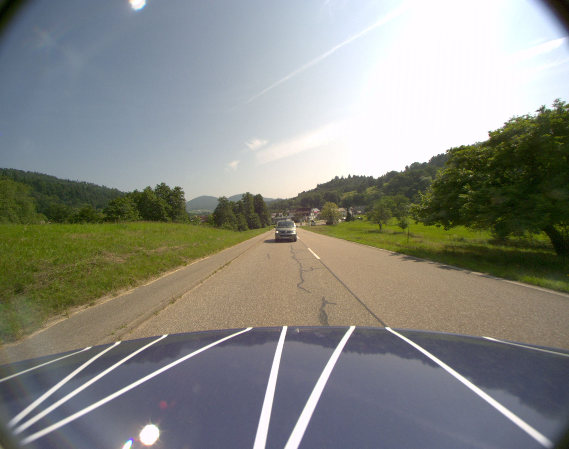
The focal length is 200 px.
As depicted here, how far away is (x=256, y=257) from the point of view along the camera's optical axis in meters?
10.4

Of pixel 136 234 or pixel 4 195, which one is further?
pixel 4 195

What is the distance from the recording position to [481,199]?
7.22 m

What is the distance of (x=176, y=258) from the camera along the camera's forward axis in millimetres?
8099

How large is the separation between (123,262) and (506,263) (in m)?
12.9

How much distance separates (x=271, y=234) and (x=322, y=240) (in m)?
14.1

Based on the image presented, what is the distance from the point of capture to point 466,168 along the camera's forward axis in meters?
9.75

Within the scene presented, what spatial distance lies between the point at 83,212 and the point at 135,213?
23.1 metres

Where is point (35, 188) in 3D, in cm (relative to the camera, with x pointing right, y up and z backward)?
(-6668, 1008, -5332)

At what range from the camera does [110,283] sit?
493 centimetres

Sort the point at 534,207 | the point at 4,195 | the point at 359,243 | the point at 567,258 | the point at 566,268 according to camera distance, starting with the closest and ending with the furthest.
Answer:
1. the point at 566,268
2. the point at 534,207
3. the point at 567,258
4. the point at 359,243
5. the point at 4,195

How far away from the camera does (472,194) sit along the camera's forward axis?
24.5ft

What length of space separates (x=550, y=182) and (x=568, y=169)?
646 millimetres

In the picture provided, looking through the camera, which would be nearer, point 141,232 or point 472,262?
point 472,262

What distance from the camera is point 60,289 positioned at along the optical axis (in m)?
3.96

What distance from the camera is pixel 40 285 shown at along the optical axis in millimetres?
4013

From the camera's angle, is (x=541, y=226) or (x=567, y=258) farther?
(x=567, y=258)

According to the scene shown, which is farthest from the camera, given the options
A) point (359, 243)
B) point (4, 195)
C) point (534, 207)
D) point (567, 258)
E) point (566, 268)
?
point (4, 195)

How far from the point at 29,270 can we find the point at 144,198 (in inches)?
2636

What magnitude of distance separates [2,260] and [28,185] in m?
79.0

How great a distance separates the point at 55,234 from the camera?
6.61 meters

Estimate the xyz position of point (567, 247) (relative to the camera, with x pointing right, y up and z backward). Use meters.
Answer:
(10.77, -0.81, -7.63)

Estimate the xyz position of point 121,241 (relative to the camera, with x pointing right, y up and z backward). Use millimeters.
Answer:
(-6312, -548, -7689)
